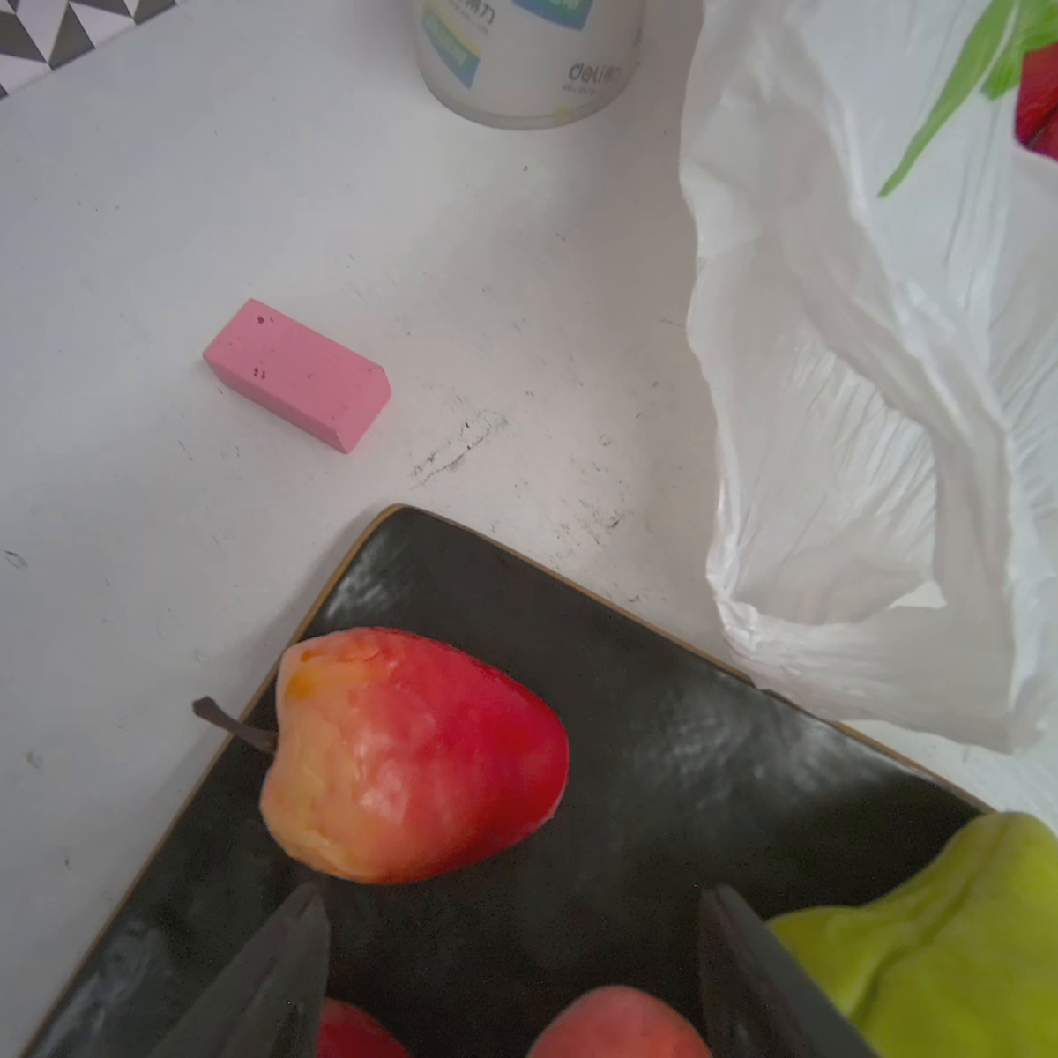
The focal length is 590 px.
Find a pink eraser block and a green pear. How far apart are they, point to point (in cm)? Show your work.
Pink eraser block: pixel (324, 387), depth ≈ 20.3 cm
Green pear: pixel (952, 967), depth ≈ 10.1 cm
Offset in the image plane ≈ 18.4 cm
Depth offset = 20.3 - 10.1 = 10.2 cm
Total distance = sqrt(offset in the image plane^2 + depth offset^2) = sqrt(18.4^2 + 10.2^2) = 21.0 cm
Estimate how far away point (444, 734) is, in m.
0.127
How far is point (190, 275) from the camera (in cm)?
24.2
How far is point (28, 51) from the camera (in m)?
0.292
